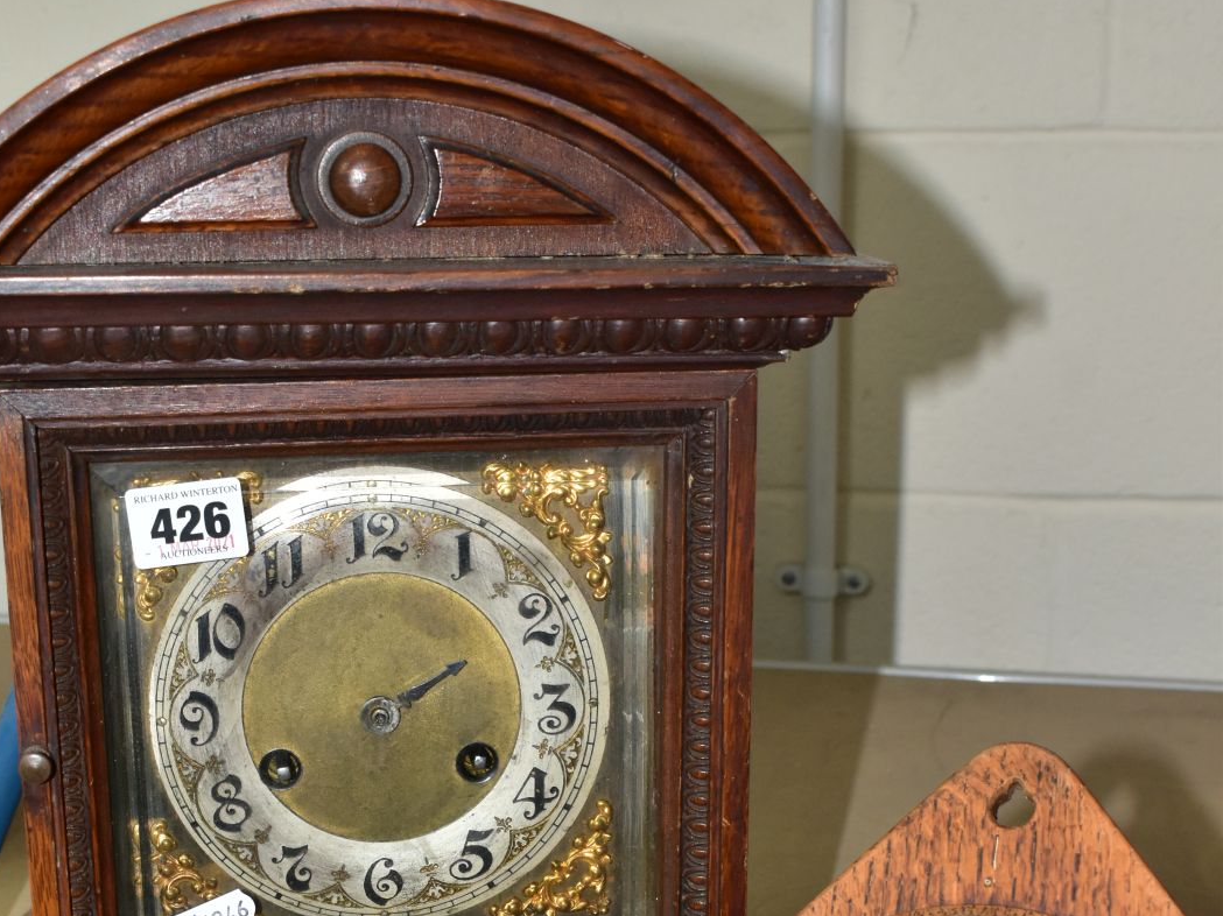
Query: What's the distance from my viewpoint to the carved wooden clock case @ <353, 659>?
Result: 86.6 cm
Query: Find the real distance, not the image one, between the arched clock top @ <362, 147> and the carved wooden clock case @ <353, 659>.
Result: 15.3 cm
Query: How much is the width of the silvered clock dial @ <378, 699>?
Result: 13.9 cm
